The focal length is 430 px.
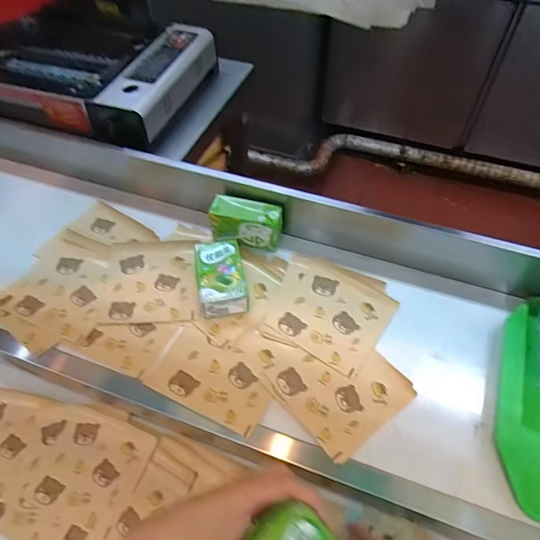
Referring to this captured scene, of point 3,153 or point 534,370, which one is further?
point 3,153

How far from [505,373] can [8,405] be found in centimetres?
71.2

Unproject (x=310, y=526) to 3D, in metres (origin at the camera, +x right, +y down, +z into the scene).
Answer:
(0.032, 0.206, 0.348)

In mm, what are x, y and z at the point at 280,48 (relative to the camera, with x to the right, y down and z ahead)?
(41, -879, 1725)

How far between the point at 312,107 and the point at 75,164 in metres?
1.214

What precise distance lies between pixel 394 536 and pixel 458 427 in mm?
168

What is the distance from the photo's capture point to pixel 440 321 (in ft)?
1.988

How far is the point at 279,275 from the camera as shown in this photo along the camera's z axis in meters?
0.661

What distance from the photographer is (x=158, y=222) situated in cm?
71.9

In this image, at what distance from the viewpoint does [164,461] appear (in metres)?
0.612

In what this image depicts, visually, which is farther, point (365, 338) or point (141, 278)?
point (141, 278)

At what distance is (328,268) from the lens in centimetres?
66.5

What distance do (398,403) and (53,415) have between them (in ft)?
1.648

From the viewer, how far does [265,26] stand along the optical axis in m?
1.635

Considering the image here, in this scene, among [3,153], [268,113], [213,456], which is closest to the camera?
[213,456]

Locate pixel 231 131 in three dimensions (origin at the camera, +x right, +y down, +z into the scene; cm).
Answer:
(-9.9, -35.4, 110.7)

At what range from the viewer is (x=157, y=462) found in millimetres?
613

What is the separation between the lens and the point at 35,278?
0.656 metres

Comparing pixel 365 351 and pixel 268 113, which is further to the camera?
pixel 268 113

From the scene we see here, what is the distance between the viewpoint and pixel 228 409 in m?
0.535

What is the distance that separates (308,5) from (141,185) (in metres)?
0.866

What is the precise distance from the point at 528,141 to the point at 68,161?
162.6 centimetres

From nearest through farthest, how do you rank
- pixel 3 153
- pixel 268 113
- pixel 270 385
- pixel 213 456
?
pixel 270 385
pixel 213 456
pixel 3 153
pixel 268 113
